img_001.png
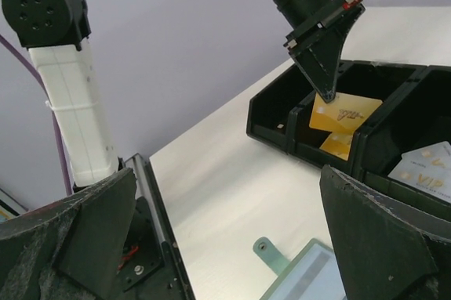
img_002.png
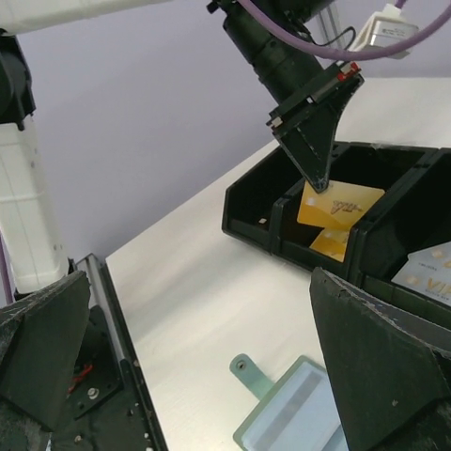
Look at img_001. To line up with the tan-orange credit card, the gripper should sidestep right.
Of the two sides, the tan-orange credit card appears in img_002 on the right.
